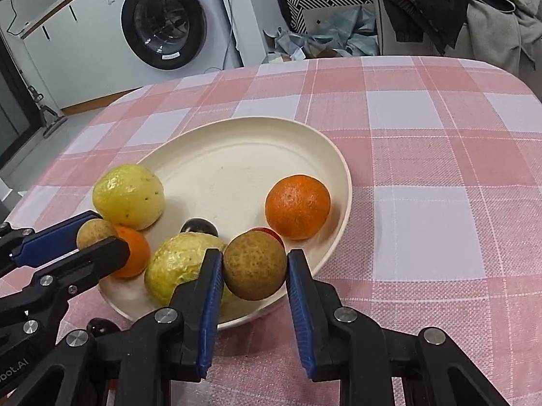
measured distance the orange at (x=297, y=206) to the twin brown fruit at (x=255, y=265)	76 millimeters
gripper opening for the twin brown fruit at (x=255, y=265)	25 millimeters
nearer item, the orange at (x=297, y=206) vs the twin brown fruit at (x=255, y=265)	the twin brown fruit
